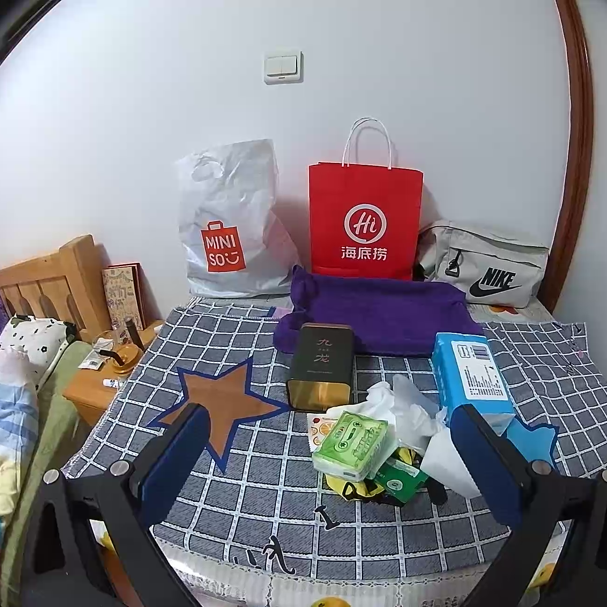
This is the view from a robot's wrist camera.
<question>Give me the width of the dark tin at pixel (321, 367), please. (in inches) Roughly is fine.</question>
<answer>Just about 3 in.</answer>
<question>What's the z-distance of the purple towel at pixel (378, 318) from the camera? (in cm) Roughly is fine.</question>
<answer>That's 55 cm.</answer>
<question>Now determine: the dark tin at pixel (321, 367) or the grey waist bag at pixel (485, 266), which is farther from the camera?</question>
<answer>The grey waist bag is the more distant one.</answer>
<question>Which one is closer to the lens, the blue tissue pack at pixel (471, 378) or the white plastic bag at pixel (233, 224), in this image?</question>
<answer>The blue tissue pack is closer.</answer>
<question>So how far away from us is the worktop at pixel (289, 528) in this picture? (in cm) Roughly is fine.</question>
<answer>The depth is 24 cm.</answer>
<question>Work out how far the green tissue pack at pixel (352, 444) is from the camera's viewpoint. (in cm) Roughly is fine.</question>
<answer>26 cm.</answer>
